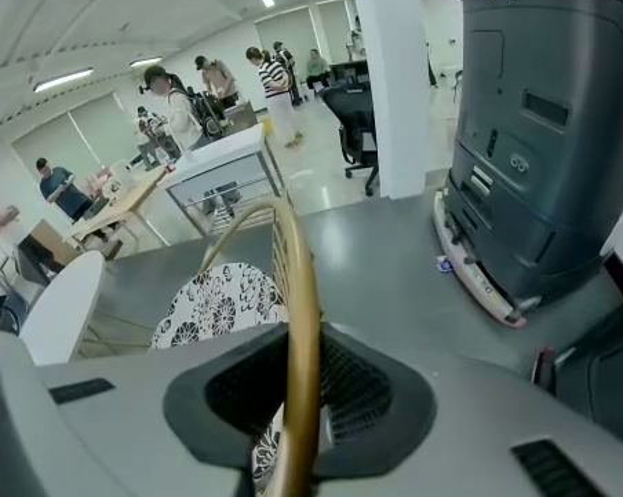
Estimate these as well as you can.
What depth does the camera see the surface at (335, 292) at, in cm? That's 89.7 cm.
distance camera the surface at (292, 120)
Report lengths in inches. I'd estimate 107.4 in.
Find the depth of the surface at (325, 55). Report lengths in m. Estimated at 4.210 m.
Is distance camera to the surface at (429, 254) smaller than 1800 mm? Yes
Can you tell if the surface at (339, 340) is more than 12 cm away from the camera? No
